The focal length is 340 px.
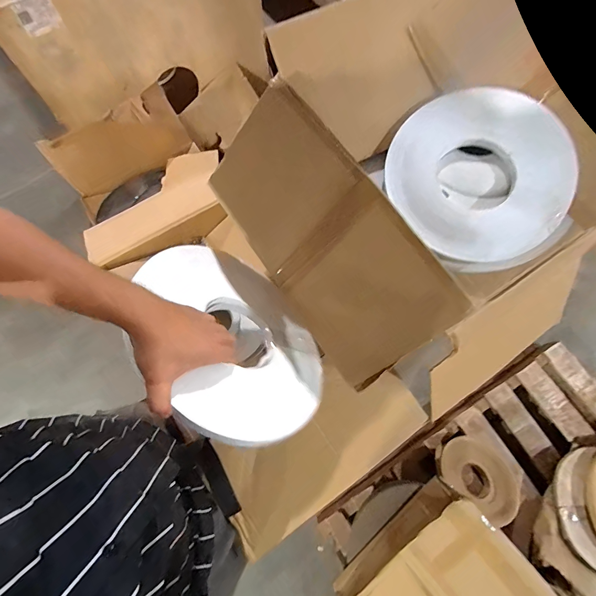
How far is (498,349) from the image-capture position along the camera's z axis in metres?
0.851

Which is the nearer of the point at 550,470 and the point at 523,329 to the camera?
the point at 523,329

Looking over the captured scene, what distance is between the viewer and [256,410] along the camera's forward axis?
494mm

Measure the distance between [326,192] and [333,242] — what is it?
0.259 feet

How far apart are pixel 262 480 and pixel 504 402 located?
3.519 feet

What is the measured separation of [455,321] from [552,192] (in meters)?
0.273

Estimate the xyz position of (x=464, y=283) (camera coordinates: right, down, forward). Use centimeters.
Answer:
(27.1, -2.4, 55.5)

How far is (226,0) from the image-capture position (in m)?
1.241

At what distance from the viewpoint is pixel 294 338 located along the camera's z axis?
25.78 inches

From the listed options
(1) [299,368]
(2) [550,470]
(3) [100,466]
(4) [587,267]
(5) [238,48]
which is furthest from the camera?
(4) [587,267]

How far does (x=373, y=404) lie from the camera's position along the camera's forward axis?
685mm

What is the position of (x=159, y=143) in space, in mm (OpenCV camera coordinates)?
(-491, -546, 1203)

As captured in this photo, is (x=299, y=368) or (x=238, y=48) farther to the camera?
(x=238, y=48)

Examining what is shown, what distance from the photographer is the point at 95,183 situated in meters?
1.193

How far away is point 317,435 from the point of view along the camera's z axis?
67.5 centimetres

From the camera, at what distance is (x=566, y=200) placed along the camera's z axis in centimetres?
50.3

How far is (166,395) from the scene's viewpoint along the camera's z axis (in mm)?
400

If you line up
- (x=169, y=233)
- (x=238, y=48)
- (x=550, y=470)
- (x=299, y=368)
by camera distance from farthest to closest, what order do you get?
1. (x=238, y=48)
2. (x=550, y=470)
3. (x=169, y=233)
4. (x=299, y=368)

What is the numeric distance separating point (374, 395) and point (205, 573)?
1.316ft

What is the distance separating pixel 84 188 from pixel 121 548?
4.029 ft

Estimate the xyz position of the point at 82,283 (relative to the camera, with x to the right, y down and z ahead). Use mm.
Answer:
(-226, -15, 356)

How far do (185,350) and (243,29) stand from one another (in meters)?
1.474

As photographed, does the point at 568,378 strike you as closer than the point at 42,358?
Yes
